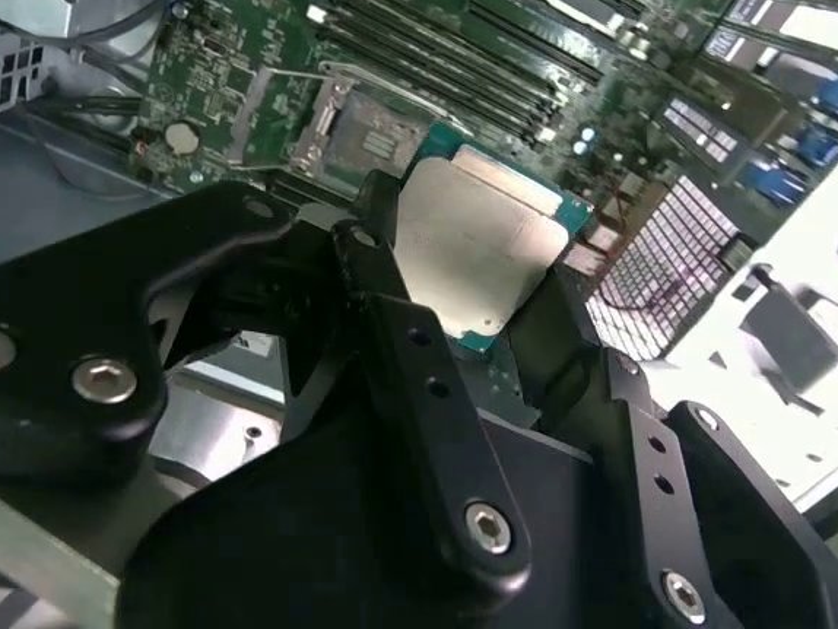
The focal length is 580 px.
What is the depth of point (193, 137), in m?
0.364
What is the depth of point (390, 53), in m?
0.341
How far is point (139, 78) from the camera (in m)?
0.367
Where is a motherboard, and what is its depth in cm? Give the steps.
Pixel: (317, 48)
Opposite edges: (154, 62), (688, 62)
Span in the image = 688 - 154 = 534 px
True span ~ 32.1 cm
Distance from the camera = focal length * true span / span in the image = 580 * 32.1 / 534 = 34.9 cm
